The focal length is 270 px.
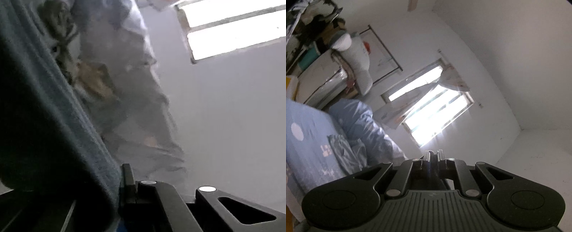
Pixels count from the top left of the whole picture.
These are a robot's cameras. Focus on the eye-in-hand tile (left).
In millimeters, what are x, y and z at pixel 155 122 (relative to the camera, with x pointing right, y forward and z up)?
(56, 1233, -28)

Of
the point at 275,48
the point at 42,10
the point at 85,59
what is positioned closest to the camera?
the point at 42,10

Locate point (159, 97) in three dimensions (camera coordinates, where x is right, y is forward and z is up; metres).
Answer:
(0.074, 1.206, 0.080)

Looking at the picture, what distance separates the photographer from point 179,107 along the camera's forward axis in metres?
1.74

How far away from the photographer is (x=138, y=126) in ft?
3.96

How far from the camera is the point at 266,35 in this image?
1.68 metres

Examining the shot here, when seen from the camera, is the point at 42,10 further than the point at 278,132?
No

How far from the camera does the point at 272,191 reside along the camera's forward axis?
1.67m

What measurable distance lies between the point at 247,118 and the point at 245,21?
65.8 cm

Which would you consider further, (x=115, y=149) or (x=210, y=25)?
(x=210, y=25)

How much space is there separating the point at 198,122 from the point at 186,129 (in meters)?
0.09

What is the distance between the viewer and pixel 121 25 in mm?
1123

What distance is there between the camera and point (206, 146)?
173.2 cm

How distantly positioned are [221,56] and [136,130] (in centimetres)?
84.0

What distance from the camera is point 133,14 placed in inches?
46.30

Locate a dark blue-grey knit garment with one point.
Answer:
(19, 44)

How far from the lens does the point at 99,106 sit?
1076 mm

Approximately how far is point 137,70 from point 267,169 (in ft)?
3.77
